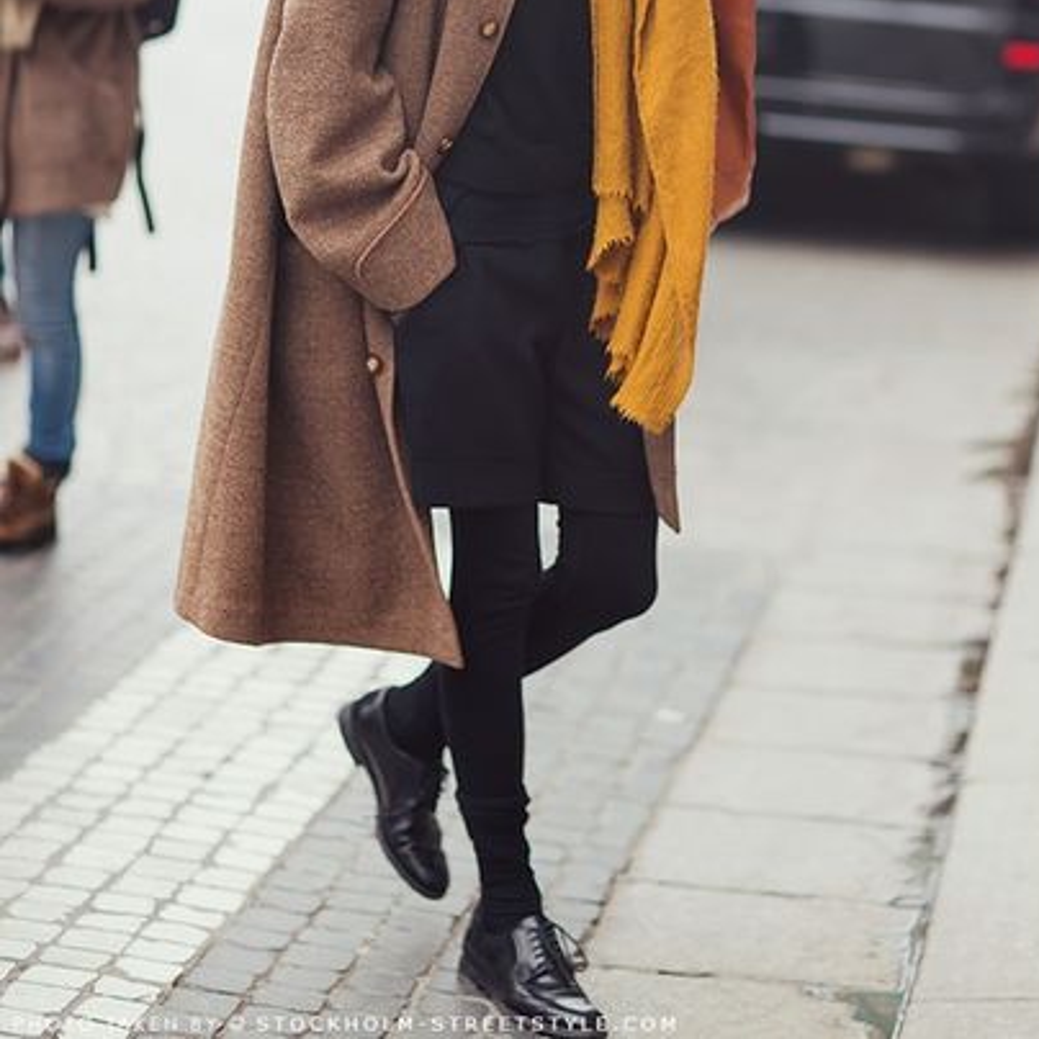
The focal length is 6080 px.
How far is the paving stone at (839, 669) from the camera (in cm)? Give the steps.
Edges: (749, 669), (958, 669)
True size ≈ 34.8 cm
Size in the image = 958 − 749 = 209 px
Distance from the camera = focal length × true size / size in the image = 6080 × 34.8 / 209 = 1012.4 cm
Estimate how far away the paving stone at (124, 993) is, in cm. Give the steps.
Edges: (91, 996), (159, 996)
True size ≈ 8.0 cm
Size in the image = 159 − 91 = 68 px
Distance from the camera = focal length × true size / size in the image = 6080 × 8.0 / 68 = 715.3 cm
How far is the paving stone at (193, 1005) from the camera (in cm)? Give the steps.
Edges: (155, 1007), (237, 1009)
True size ≈ 9.5 cm
Size in the image = √((237 − 155)² + (1009 − 1007)²) = 82 px
Distance from the camera = focal length × true size / size in the image = 6080 × 9.5 / 82 = 704.4 cm
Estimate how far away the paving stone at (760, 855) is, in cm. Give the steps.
Edges: (644, 842), (914, 867)
True size ≈ 37.2 cm
Size in the image = √((914 − 644)² + (867 − 842)²) = 271 px
Distance from the camera = focal length × true size / size in the image = 6080 × 37.2 / 271 = 834.6 cm
